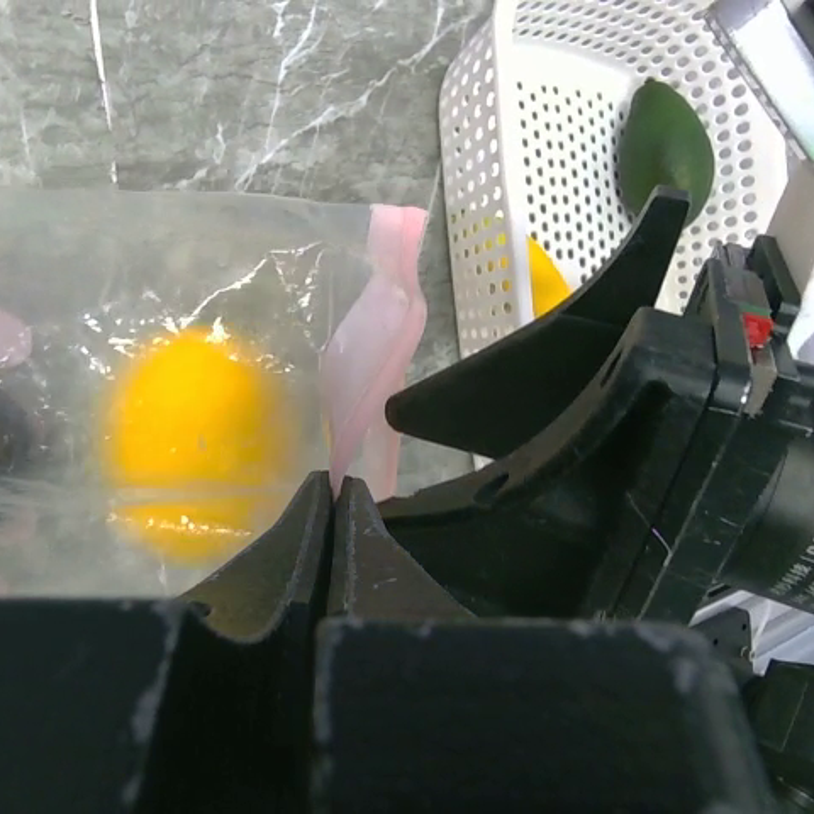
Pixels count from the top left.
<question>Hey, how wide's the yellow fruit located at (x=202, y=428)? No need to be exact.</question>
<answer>Around 9 cm</answer>
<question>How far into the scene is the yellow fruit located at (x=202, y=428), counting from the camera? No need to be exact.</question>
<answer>Around 32 cm</answer>
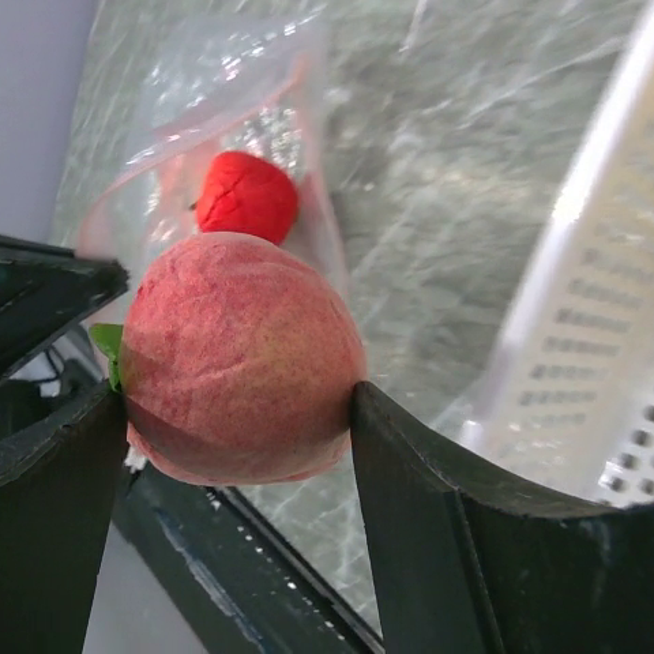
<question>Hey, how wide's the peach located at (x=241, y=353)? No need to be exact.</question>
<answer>Around 6 cm</answer>
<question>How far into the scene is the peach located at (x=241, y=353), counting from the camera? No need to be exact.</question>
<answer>Around 12 cm</answer>
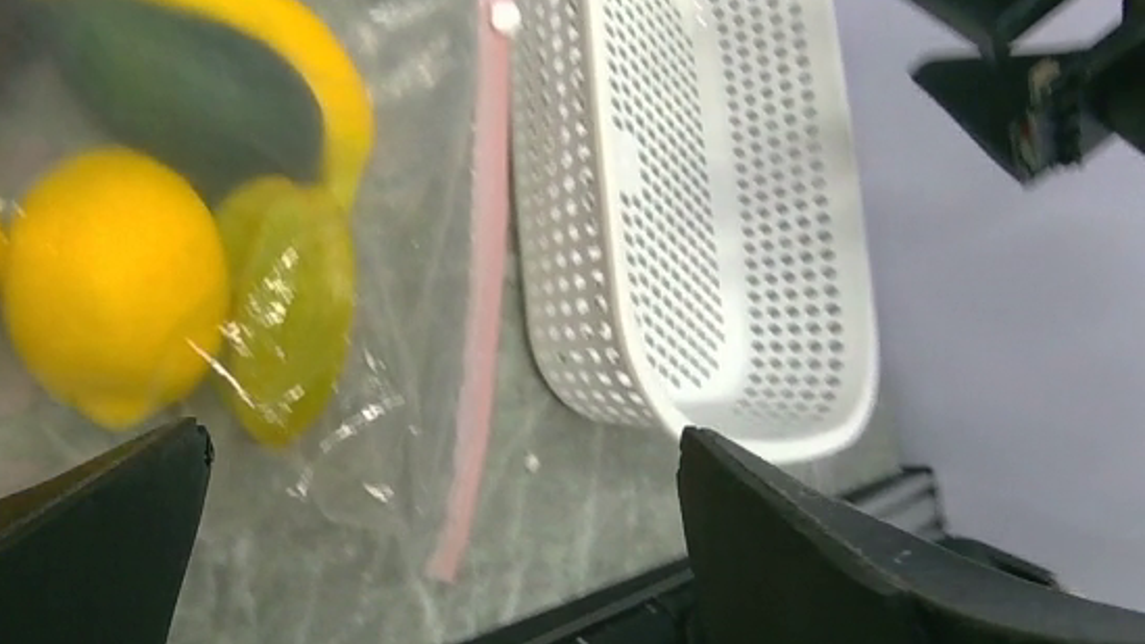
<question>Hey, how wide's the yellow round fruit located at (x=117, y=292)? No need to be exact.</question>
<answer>Around 7 cm</answer>
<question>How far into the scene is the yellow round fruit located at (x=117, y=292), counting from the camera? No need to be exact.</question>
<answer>Around 23 cm</answer>
